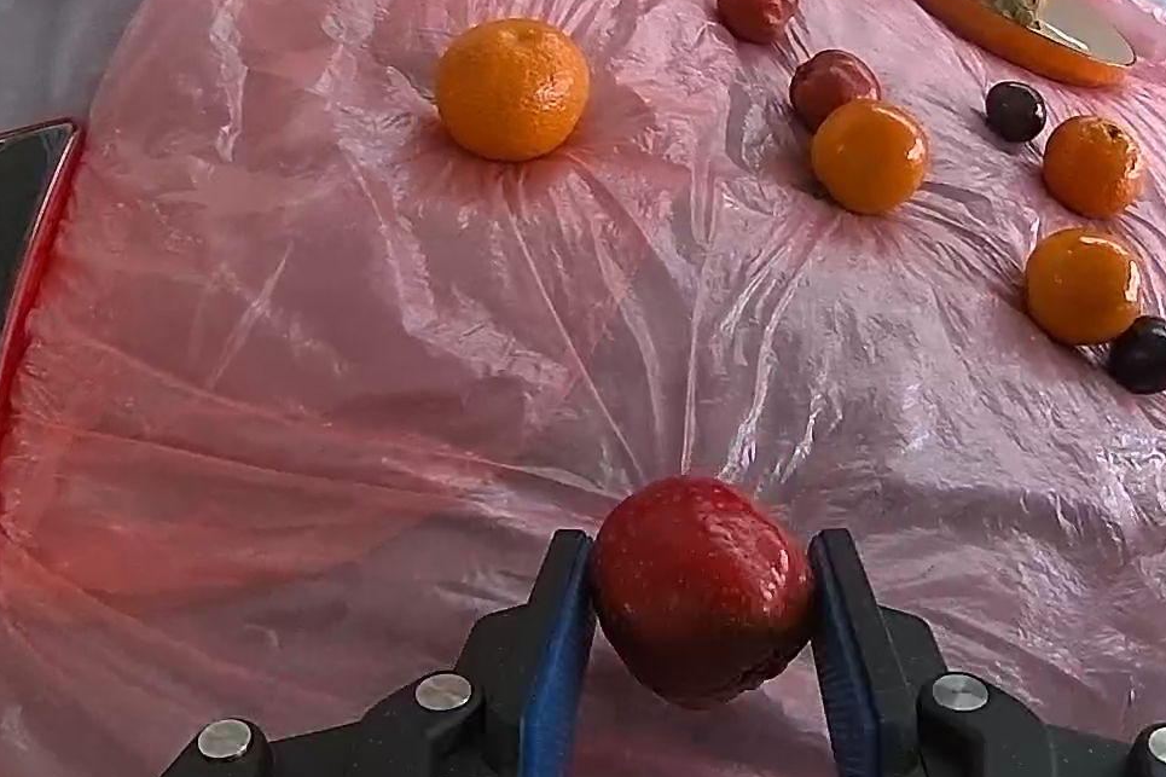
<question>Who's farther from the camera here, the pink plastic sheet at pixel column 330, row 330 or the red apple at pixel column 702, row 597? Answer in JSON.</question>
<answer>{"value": "pink plastic sheet"}</answer>
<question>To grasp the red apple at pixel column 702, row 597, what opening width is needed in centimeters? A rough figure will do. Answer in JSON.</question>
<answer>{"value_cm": 3}</answer>
